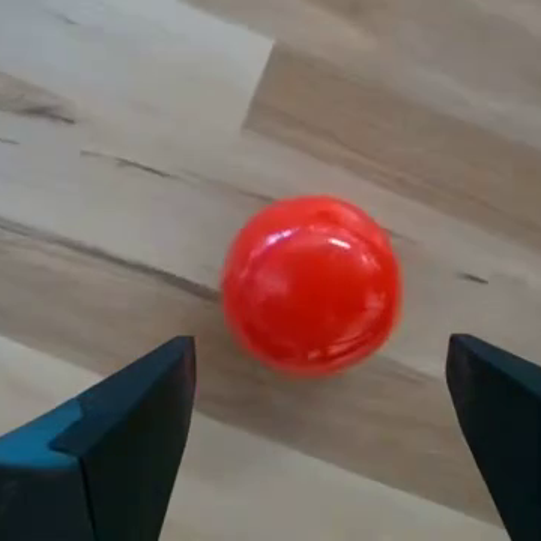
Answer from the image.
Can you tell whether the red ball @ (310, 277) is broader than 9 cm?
no

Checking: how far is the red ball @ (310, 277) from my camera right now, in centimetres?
~13.9 cm

